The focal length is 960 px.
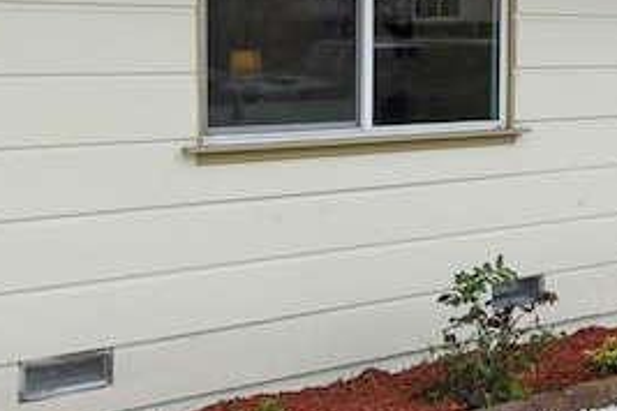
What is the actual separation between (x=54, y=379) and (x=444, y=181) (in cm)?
199

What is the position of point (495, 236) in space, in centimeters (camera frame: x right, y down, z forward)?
(94, 15, 484)

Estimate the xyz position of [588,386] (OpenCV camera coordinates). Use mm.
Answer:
(1249, 801, 4338)

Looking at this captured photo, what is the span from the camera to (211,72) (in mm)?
3994

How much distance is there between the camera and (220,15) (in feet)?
13.0

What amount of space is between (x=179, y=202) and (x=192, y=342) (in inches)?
23.5

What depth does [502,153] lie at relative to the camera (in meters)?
4.79

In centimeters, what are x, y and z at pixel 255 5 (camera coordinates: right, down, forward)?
(-23, -86, 404)

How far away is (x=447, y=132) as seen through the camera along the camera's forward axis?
4606mm

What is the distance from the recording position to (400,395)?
14.1 ft

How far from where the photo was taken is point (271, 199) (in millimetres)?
4158

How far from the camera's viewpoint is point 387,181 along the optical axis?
4.46 m

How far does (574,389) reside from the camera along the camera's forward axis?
431 centimetres

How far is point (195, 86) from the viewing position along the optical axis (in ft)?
12.8
